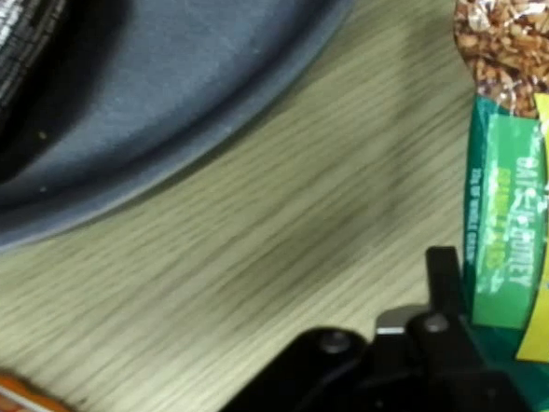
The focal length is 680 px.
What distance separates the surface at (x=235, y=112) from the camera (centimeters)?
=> 15.5cm.
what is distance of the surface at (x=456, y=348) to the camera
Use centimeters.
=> 11.4cm.
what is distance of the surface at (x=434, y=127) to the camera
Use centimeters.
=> 20.8cm.
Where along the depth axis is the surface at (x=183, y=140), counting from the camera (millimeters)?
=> 157mm.
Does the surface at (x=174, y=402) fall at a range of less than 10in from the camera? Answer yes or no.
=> Yes.
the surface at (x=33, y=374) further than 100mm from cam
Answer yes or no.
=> Yes.
